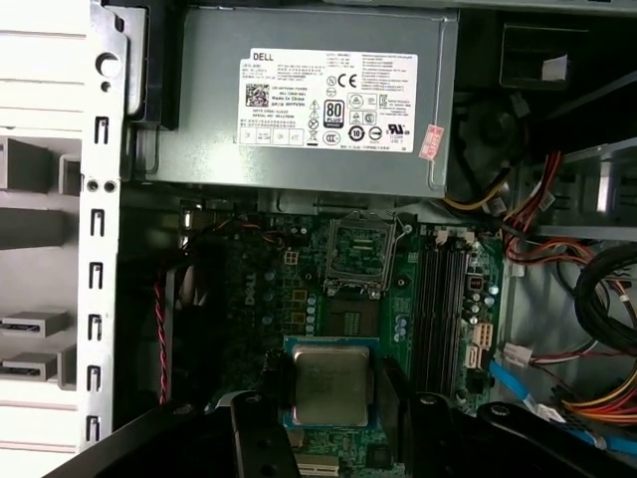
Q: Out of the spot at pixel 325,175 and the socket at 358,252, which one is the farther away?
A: socket at 358,252
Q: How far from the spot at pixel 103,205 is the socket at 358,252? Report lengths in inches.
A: 7.8
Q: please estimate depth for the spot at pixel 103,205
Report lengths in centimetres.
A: 16.1
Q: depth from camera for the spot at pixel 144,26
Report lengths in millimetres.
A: 160
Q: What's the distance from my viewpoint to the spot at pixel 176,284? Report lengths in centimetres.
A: 18.2
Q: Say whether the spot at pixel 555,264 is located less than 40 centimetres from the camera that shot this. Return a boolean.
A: True
